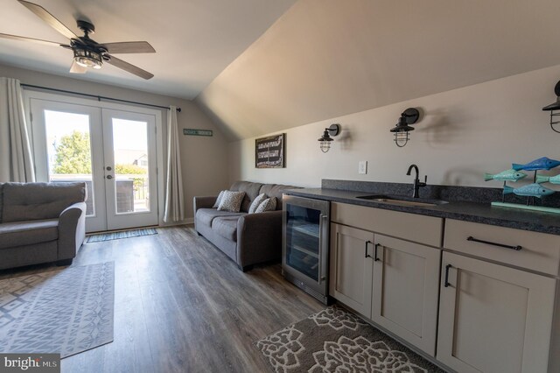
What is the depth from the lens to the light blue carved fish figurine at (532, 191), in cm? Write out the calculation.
Edges: (503, 187), (555, 191)
Real size parallel to the image plane ~ 27.9 cm
Size in the image = sqrt((555 - 503)**2 + (191 - 187)**2) = 52 px
Focal length ~ 220 px
Distance = focal length * real size / size in the image = 220 * 27.9 / 52 = 118.0 cm
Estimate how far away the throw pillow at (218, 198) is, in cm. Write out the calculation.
Edges: (223, 190), (215, 208)
Real size parallel to the image plane ~ 35.2 cm
Size in the image = sqrt((223 - 215)**2 + (208 - 190)**2) = 20 px
Distance = focal length * real size / size in the image = 220 * 35.2 / 20 = 387.2 cm
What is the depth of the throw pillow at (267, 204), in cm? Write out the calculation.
Edges: (254, 211), (276, 207)
Real size parallel to the image plane ~ 28.7 cm
Size in the image = sqrt((276 - 254)**2 + (211 - 207)**2) = 22 px
Distance = focal length * real size / size in the image = 220 * 28.7 / 22 = 287.0 cm
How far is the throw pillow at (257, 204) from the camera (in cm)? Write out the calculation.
Edges: (264, 193), (248, 213)
Real size parallel to the image plane ~ 36.3 cm
Size in the image = sqrt((264 - 248)**2 + (213 - 193)**2) = 26 px
Distance = focal length * real size / size in the image = 220 * 36.3 / 26 = 307.2 cm
